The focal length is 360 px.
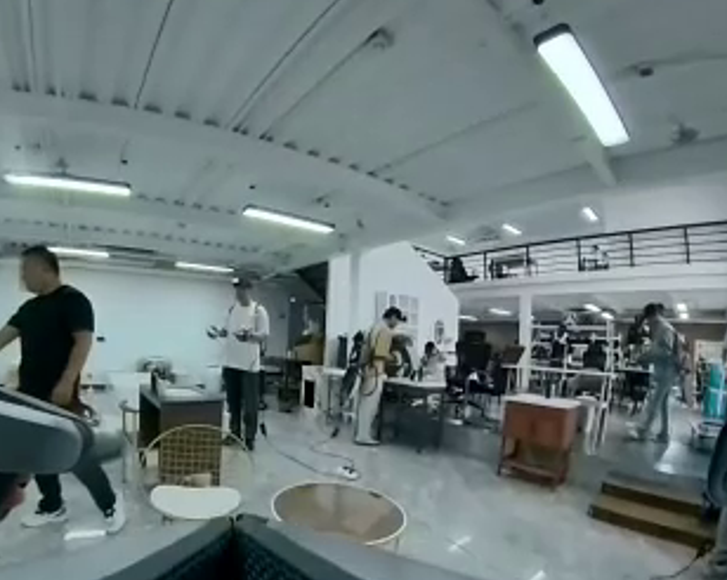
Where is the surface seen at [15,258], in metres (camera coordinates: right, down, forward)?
(-5.280, -0.730, 3.813)

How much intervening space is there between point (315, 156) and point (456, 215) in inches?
76.08

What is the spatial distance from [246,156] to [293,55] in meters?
1.016

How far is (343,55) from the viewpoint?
2032mm

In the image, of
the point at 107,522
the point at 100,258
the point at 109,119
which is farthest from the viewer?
the point at 100,258

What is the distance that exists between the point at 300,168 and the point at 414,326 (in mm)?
3688

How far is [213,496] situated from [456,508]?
6.478 ft

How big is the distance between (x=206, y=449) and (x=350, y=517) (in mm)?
1118

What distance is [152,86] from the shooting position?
1.960 meters

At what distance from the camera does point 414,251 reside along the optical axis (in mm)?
6243

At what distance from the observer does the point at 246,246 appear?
5.478m

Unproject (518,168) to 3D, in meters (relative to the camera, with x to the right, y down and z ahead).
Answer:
(1.527, -1.171, 3.541)

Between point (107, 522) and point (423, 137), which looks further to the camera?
point (423, 137)

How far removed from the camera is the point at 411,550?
185.8cm

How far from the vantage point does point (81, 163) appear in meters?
2.649

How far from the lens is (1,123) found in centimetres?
174.4

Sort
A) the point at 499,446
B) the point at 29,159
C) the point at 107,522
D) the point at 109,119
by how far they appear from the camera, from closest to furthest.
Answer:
the point at 107,522 → the point at 109,119 → the point at 29,159 → the point at 499,446

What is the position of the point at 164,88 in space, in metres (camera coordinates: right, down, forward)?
(-1.224, -1.426, 2.012)

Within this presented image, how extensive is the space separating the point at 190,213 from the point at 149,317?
1.895m

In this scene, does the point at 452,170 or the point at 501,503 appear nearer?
the point at 501,503

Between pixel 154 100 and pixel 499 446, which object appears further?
pixel 499 446

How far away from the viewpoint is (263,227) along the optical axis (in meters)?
4.916

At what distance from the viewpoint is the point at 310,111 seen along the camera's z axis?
2574 millimetres
